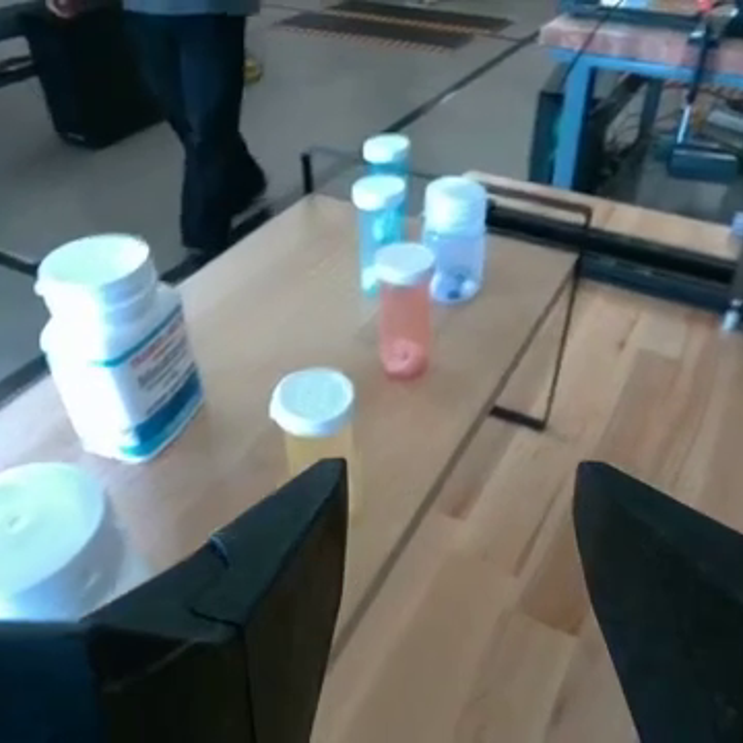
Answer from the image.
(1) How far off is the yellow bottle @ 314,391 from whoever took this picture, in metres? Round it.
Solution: Around 0.23 m.
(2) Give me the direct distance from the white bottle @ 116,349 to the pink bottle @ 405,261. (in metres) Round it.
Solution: Around 0.12 m, point to point.
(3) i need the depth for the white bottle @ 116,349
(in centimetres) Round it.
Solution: Its depth is about 24 cm.
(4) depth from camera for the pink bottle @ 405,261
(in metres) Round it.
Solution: 0.29 m.
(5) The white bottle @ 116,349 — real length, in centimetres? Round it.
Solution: Estimated 9 cm.
